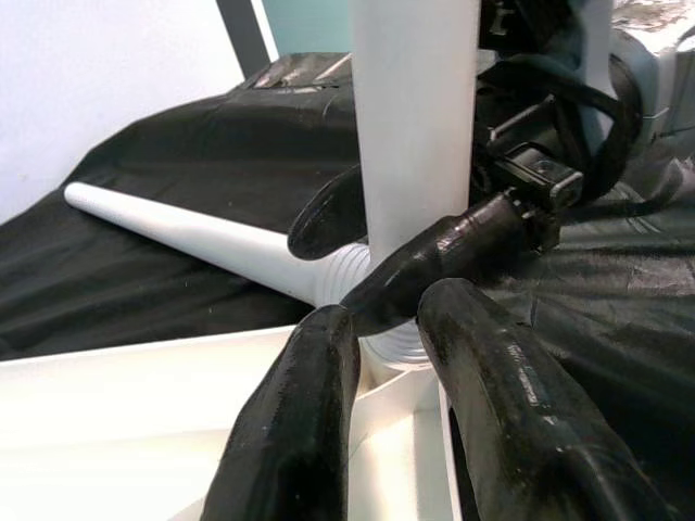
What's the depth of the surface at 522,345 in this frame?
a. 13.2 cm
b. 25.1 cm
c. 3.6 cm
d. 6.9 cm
d
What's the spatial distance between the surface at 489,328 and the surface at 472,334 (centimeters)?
0.3 cm
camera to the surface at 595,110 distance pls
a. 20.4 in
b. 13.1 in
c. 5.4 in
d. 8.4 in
c
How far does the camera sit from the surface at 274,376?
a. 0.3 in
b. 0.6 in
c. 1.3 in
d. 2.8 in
d
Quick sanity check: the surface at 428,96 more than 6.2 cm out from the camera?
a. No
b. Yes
b
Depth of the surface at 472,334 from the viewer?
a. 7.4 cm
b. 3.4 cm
a
